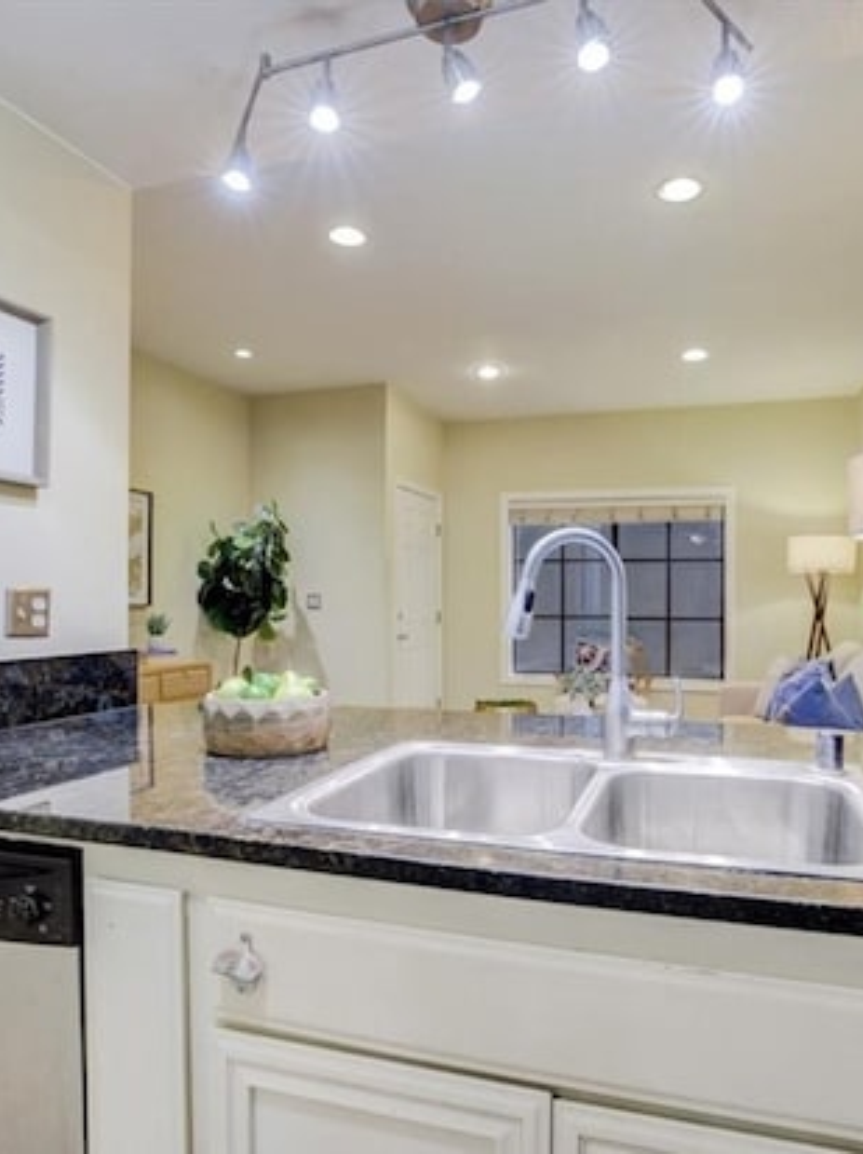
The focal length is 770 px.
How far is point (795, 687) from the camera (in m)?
3.230
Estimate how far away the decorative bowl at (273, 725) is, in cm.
140.0
